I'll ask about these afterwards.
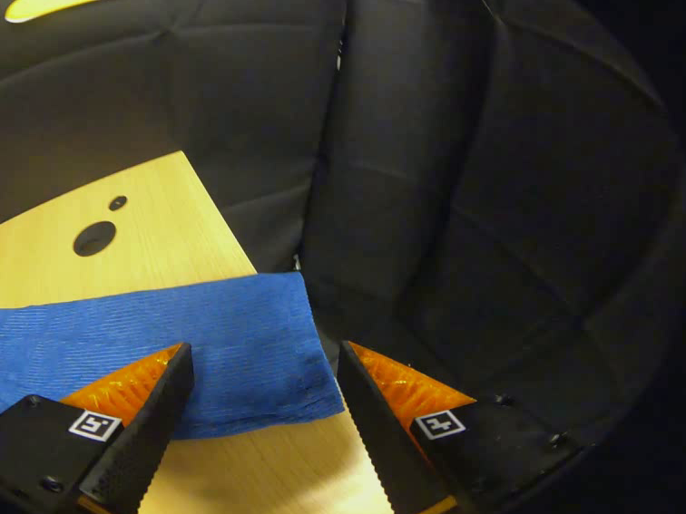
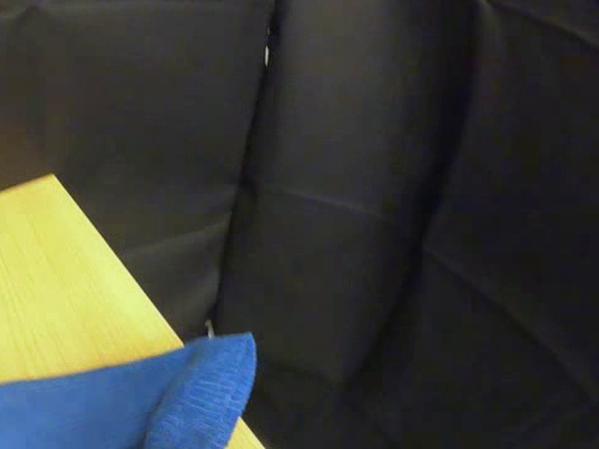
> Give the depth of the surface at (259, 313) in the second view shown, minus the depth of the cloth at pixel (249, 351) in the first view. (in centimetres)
48.7
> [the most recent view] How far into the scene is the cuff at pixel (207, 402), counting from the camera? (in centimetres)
14.3
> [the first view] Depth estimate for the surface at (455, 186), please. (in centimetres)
42.5
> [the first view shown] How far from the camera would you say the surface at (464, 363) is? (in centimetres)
60.1
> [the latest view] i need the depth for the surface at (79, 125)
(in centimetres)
34.4
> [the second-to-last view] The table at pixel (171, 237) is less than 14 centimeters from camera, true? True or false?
False
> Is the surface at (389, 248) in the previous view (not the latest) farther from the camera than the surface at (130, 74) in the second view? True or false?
True
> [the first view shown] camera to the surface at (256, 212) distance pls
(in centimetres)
54.4
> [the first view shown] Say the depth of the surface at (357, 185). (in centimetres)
52.0
